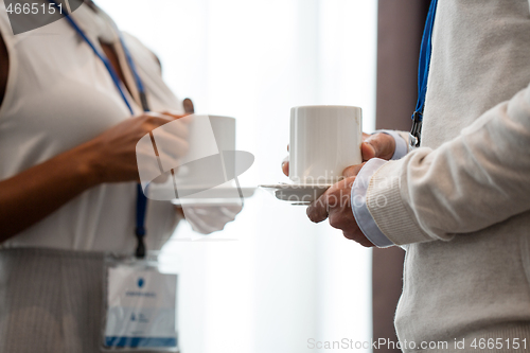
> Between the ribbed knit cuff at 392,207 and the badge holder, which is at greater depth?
The badge holder
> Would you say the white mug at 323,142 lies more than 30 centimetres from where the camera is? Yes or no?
Yes
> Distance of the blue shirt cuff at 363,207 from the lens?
Approx. 58.4 centimetres
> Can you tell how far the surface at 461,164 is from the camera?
Approx. 51.4 centimetres
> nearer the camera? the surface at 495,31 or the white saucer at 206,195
The surface at 495,31
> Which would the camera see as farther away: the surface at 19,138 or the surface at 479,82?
The surface at 19,138
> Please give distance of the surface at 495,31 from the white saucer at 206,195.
Approx. 36.9 centimetres
